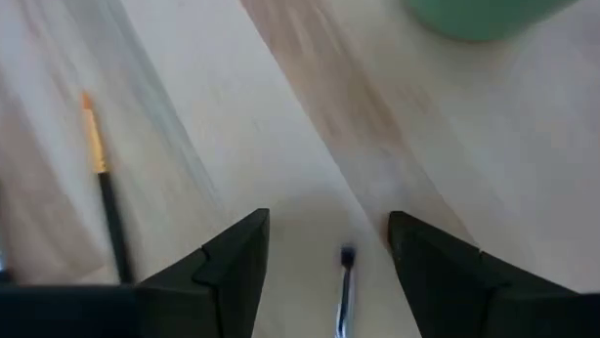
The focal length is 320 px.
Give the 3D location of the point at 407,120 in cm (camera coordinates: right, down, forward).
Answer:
(3.8, -1.7, 11.4)

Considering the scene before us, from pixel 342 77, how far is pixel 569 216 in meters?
0.091

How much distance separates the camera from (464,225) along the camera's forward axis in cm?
10.8

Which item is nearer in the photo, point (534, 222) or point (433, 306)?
point (433, 306)

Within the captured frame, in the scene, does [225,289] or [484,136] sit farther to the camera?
[484,136]

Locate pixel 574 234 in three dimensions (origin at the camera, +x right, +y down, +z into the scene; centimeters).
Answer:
(9.2, 2.2, 10.5)

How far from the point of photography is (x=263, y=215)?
10.0 centimetres

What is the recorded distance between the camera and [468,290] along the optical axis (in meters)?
0.063

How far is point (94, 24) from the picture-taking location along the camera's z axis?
12.6 cm

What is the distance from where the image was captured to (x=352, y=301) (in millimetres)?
106

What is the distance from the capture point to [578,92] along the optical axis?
112 mm

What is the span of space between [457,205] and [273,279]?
68mm

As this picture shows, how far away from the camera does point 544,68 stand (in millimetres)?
114

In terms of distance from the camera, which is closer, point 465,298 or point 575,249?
point 465,298

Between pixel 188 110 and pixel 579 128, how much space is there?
14.1 centimetres

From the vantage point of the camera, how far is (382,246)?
0.108m

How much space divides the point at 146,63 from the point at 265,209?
0.074 m

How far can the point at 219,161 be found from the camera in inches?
4.54

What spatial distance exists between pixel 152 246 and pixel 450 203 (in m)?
0.105

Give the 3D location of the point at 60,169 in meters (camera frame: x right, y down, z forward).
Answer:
(-0.090, 0.000, 0.118)
